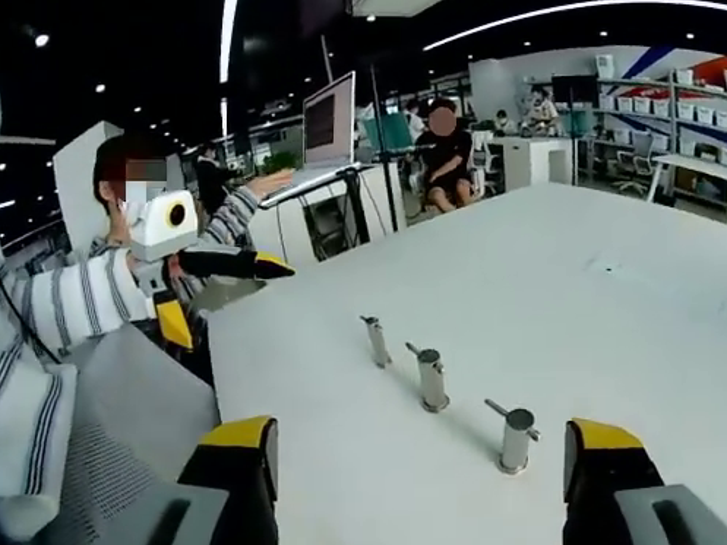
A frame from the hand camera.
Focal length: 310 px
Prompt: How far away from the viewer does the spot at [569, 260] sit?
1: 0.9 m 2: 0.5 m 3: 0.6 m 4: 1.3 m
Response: 2

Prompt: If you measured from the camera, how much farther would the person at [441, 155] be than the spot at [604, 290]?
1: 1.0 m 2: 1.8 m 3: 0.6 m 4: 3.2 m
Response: 2

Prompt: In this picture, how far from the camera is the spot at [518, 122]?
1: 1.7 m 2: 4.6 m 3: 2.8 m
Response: 2

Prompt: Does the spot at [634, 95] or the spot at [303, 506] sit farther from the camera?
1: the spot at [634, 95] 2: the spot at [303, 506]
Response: 1

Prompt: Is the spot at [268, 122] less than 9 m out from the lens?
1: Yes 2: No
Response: 1

